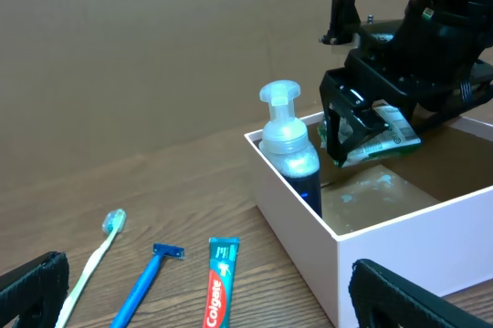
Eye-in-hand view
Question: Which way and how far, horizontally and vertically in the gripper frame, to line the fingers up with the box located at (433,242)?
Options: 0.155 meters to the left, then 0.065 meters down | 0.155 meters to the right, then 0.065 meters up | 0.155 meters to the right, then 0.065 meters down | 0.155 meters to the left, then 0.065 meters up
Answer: 0.155 meters to the right, then 0.065 meters down

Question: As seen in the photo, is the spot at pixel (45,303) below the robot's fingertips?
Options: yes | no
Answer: yes

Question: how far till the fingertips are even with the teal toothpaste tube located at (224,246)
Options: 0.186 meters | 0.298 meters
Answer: 0.186 meters

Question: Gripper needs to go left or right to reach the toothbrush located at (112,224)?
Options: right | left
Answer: left

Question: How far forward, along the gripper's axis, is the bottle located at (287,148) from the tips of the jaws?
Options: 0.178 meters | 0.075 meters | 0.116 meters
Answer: 0.178 meters

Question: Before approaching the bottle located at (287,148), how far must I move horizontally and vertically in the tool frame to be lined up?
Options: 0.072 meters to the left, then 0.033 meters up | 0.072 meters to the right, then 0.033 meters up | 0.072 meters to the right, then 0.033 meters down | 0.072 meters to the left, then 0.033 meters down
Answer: 0.072 meters to the right, then 0.033 meters down

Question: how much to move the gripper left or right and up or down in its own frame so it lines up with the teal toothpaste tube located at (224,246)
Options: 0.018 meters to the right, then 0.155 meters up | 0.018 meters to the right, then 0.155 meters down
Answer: 0.018 meters to the right, then 0.155 meters down

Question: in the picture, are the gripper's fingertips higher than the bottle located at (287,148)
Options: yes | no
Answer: no

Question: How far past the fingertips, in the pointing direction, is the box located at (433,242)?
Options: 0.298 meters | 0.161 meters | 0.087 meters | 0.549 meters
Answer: 0.087 meters

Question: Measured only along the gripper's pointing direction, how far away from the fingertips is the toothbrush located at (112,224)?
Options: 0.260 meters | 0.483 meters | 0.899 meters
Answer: 0.260 meters

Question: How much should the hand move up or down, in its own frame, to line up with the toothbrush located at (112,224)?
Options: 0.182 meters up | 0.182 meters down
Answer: 0.182 meters down

